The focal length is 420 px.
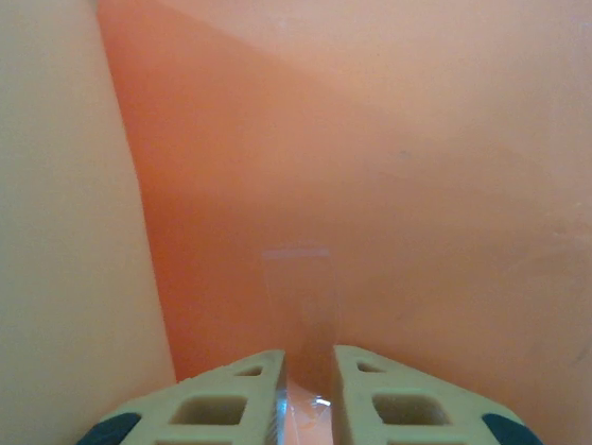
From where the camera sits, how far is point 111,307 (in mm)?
80

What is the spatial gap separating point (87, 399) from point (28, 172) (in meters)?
0.038

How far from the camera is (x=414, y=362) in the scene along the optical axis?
9.2 cm

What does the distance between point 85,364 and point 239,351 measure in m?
0.042

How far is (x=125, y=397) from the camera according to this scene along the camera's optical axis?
7.9 cm

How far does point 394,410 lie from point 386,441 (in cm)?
1.6

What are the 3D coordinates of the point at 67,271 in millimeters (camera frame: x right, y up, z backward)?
(-38, -8, -71)

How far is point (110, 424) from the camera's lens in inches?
2.49

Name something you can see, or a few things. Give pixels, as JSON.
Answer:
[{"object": "clear tape strip", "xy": [295, 293]}]

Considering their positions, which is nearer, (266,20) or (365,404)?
(365,404)

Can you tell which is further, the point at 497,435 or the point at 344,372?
the point at 344,372

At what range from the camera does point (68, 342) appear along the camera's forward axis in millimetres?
68

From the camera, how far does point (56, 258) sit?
0.227ft

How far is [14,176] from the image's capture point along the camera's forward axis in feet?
0.212

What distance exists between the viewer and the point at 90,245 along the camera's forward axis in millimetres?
77

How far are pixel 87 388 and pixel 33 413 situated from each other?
10 millimetres

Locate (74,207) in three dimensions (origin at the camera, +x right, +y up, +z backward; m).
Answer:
(-0.040, 0.003, -0.075)
